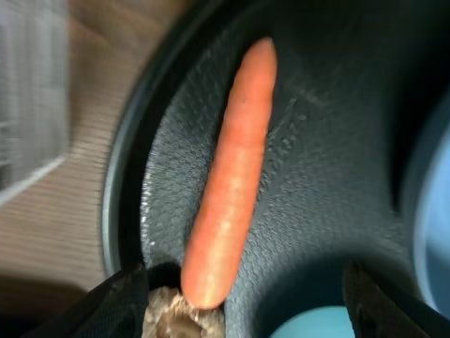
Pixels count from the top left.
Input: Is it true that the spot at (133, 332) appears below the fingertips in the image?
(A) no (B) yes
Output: (B)
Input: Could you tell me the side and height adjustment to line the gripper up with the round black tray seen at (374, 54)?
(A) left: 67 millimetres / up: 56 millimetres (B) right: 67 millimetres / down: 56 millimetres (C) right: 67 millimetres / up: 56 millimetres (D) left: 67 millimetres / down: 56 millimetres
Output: (C)
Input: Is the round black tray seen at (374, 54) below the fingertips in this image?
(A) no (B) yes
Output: (A)
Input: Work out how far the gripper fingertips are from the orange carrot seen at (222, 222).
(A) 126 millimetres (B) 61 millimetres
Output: (B)
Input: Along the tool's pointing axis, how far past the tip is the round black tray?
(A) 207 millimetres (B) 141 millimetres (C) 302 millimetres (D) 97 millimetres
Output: (D)
